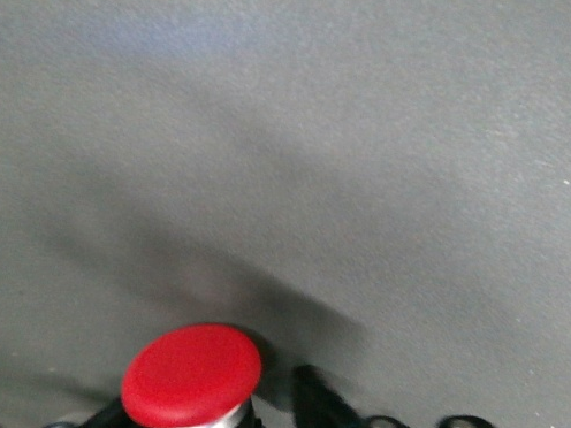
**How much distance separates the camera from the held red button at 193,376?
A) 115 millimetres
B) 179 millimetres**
A) 115 millimetres

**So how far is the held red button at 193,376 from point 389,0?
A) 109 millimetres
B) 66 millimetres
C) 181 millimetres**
A) 109 millimetres

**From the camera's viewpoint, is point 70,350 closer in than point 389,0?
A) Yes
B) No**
B) No

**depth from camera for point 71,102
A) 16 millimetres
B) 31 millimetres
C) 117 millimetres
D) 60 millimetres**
C) 117 millimetres

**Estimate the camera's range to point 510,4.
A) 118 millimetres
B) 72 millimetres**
A) 118 millimetres

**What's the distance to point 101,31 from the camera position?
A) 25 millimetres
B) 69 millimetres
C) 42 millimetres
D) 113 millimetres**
D) 113 millimetres

